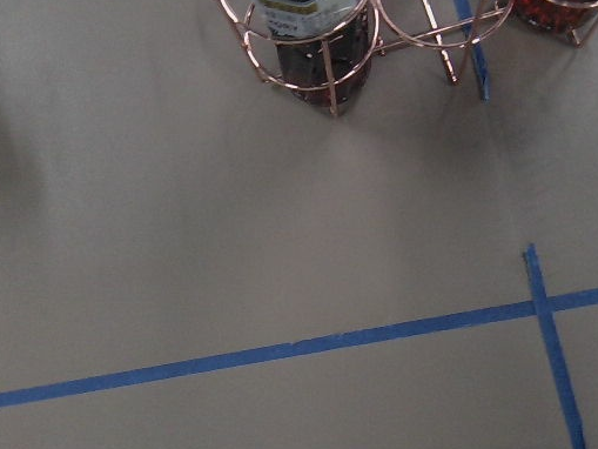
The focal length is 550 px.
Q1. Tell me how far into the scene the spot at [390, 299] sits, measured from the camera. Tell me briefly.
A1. Around 36.6 cm.

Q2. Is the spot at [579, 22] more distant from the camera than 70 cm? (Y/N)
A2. N.

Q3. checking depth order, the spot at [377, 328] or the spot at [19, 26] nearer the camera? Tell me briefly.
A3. That would be the spot at [377, 328].

